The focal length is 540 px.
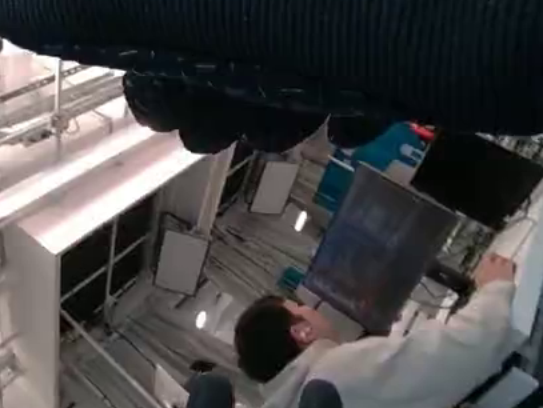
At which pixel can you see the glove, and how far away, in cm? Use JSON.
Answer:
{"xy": [346, 4], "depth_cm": 6.3}

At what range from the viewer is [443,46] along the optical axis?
0.200ft

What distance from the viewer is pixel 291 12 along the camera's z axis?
66mm

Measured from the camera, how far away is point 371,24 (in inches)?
2.49

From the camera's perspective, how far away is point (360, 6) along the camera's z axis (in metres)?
0.063

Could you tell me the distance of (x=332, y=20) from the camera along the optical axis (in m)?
0.064

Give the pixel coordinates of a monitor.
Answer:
[379,246]

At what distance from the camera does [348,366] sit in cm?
91.8

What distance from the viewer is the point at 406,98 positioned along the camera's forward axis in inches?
2.62

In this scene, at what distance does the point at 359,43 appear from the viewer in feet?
0.212

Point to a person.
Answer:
(372,396)

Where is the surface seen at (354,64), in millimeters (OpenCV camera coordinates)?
(10, -17, 66)

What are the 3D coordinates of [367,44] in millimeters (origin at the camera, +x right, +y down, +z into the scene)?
(11, -19, 64)
